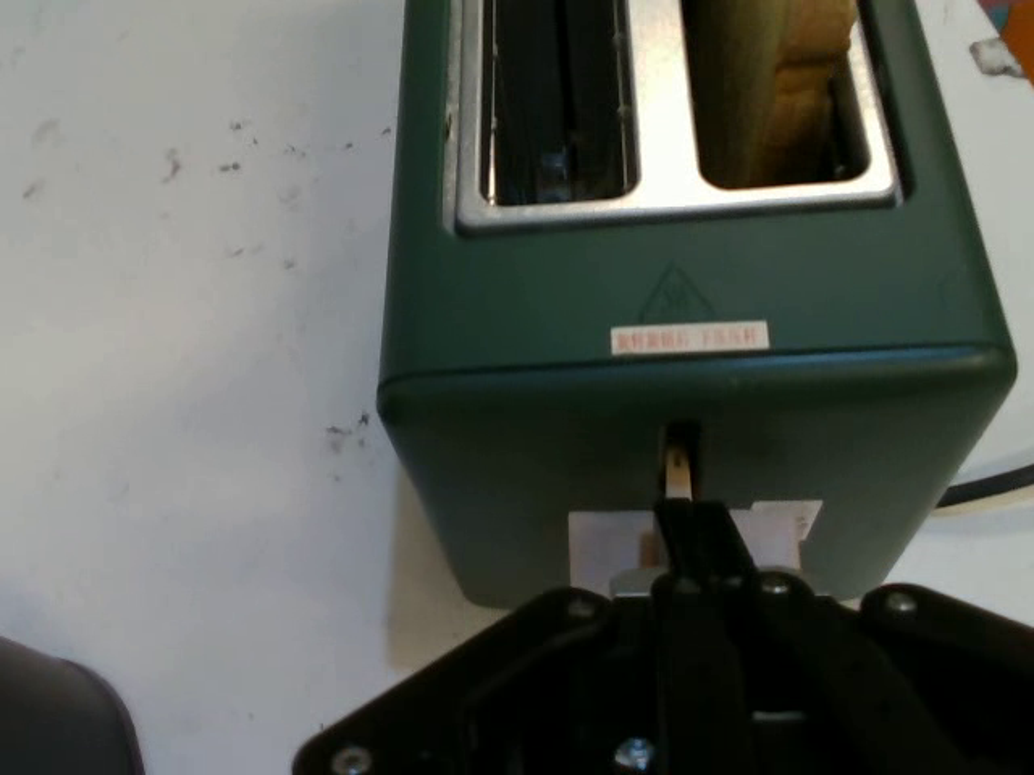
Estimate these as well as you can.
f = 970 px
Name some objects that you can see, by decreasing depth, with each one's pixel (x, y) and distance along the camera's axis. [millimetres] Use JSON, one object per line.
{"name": "black cable", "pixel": [981, 488], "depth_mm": 331}
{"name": "bread slice", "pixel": [761, 71], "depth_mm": 229}
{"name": "green toaster", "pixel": [571, 297], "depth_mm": 201}

